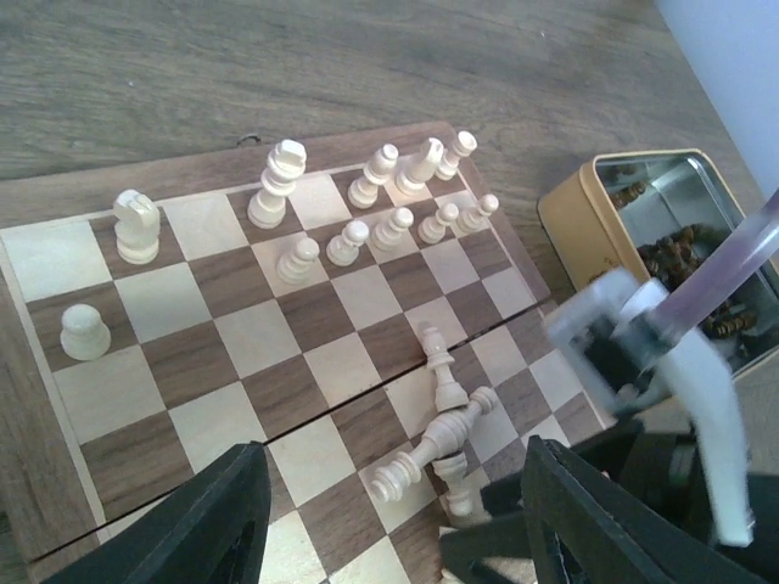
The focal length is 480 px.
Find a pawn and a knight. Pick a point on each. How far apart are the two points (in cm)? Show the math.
Pawn: at (84, 332), depth ≈ 16.5 cm
Knight: at (138, 224), depth ≈ 18.1 cm
Difference across the image ≈ 4.1 cm
Depth difference = 18.1 − 16.5 = 1.6 cm
Straight-line distance = √(difference across the image² + depth difference²) = √(4.1² + 1.6²) = 4.4 cm
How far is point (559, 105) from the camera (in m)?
0.463
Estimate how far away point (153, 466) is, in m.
0.178
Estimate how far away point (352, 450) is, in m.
0.214
